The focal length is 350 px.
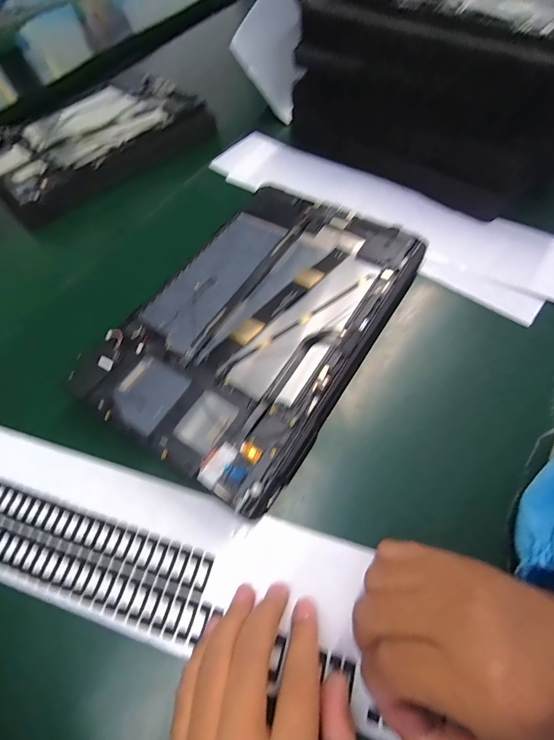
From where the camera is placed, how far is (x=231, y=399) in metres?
0.22

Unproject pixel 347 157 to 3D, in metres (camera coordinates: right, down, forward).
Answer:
(0.071, -0.215, 0.357)

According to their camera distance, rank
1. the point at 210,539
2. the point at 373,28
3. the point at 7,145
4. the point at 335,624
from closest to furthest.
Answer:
the point at 335,624 < the point at 210,539 < the point at 373,28 < the point at 7,145

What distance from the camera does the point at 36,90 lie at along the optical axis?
72.9 cm

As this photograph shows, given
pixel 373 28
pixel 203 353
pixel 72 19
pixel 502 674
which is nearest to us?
pixel 502 674

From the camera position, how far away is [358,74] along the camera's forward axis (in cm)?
30.0

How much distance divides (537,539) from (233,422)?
0.17 m

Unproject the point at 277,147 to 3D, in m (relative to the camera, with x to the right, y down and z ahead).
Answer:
(0.000, -0.243, 0.384)

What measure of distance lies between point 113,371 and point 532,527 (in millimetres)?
256

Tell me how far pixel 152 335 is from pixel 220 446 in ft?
0.32

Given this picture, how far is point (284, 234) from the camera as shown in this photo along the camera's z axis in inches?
11.23

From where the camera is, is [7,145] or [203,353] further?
[7,145]

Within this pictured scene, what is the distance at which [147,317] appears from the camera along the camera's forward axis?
9.91 inches

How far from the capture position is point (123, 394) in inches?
8.91

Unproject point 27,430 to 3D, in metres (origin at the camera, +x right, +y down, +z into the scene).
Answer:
(-0.172, 0.041, 0.243)

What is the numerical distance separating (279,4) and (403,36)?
15.4cm

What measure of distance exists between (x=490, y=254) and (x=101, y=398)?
0.32m

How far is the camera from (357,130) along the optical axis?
33.4 cm

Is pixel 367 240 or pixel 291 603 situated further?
pixel 367 240

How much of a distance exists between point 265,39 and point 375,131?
0.15 meters

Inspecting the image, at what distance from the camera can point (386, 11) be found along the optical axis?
0.27 m

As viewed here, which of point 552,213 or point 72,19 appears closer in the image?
point 552,213

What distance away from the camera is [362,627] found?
0.503 ft
